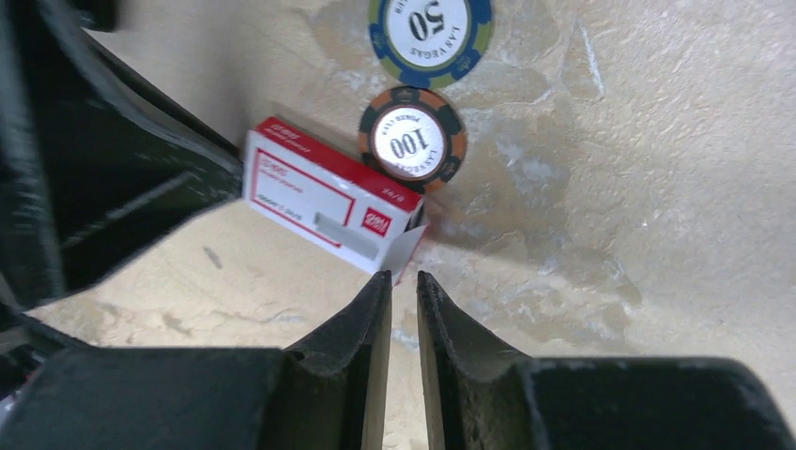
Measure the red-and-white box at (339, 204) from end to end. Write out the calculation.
Actual size ≈ 7.4 cm
Edges: (246, 154), (416, 245)
Apparent size = √((416 - 246)² + (245 - 154)²) = 193 px
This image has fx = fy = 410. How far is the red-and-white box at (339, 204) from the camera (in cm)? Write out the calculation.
Distance from the camera = focal length · actual size / apparent size = 410 · 7.4 / 193 = 15.7 cm
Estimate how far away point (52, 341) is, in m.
0.32
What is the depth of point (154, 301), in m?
0.26
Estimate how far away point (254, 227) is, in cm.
19.6
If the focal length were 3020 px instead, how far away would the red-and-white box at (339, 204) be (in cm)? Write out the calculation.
Distance from the camera = focal length · actual size / apparent size = 3020 · 7.4 / 193 = 115.8 cm
